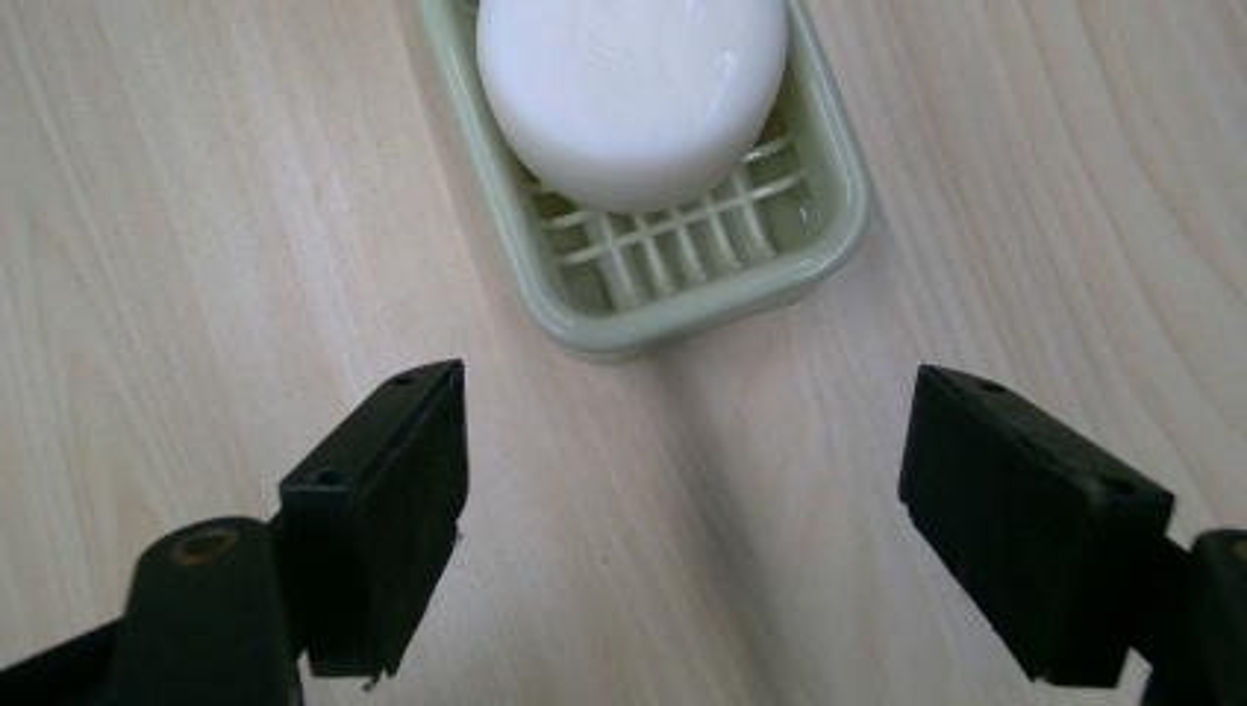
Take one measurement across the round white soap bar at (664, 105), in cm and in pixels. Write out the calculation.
True span: about 5.6 cm
Edge pixels: (492, 105), (769, 105)
Apparent span = 769 - 492 = 277 px
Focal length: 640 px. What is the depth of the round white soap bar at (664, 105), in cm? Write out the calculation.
Distance from the camera = focal length * true span / apparent span = 640 * 5.6 / 277 = 12.9 cm
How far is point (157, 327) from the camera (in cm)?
17.8
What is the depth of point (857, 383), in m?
0.172
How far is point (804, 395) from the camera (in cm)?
17.3
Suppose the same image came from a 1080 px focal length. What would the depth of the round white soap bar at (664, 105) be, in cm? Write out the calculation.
Distance from the camera = focal length * true span / apparent span = 1080 * 5.6 / 277 = 21.8 cm
